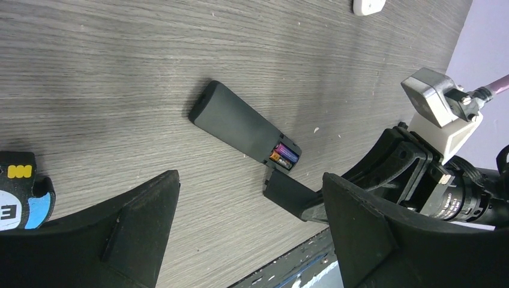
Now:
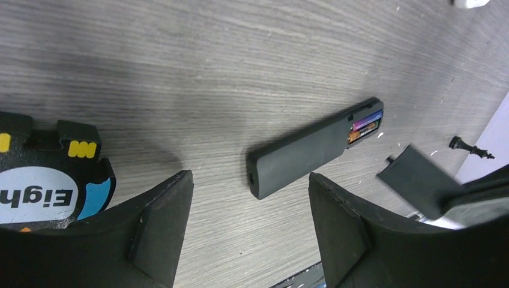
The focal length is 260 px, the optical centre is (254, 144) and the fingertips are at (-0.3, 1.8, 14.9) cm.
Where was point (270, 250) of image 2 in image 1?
[228, 245]
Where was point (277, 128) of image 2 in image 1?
[205, 136]
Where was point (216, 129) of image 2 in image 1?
[146, 143]
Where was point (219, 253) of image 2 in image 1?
[175, 252]
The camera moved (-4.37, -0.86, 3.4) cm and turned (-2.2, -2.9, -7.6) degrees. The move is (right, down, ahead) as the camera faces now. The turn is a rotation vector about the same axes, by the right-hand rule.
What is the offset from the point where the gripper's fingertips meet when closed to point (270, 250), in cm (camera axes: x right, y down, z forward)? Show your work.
In image 1: (228, 245)
Lens distortion: small
Corrected for the turn = (228, 245) rotated by (2.2, 2.9, 7.6) degrees = (229, 230)
Shift in x = 229 - 270 = -41 px
Pixels from centre = 229 - 254 = -25 px
Depth = (focal length * move right - pixels from centre * move ahead) / shift = (260 * (-4.37) - (-25) * 3.4) / (-41) = (-1136.2 - (-85)) / (-41) = -1051.2 / (-41) = 25.6 cm
Right of the camera = (x - centre x) * depth / focal length = (270 - 254) * 25.6 / 260 = 1.6 cm
Down from the camera = (y - centre y) * depth / focal length = (250 - 144) * 25.6 / 260 = 10.4 cm
Offset = (right, down, depth) - fingertips = (1.6, 10.4, 25.6) - (-0.3, 1.8, 14.9) = (1.9, 8.6, 10.7) cm
Between the fingers? no
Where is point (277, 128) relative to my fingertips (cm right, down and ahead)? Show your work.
In image 1: (205, 136)
Lens distortion: small
Corrected for the turn = (205, 136) rotated by (2.2, 2.9, 7.6) degrees = (221, 121)
Shift in x = 221 - 277 = -56 px
Pixels from centre = 221 - 254 = -33 px
Depth = (focal length * move right - pixels from centre * move ahead) / shift = (260 * (-4.37) - (-33) * 3.4) / (-56) = (-1136.2 - (-112.2)) / (-56) = -1024 / (-56) = 18.3 cm
Right of the camera = (x - centre x) * depth / focal length = (277 - 254) * 18.3 / 260 = 1.6 cm
Down from the camera = (y - centre y) * depth / focal length = (128 - 144) * 18.3 / 260 = -1.1 cm
Offset = (right, down, depth) - fingertips = (1.6, -1.1, 18.3) - (-0.3, 1.8, 14.9) = (1.9, -2.9, 3.4) cm
Between the fingers? no
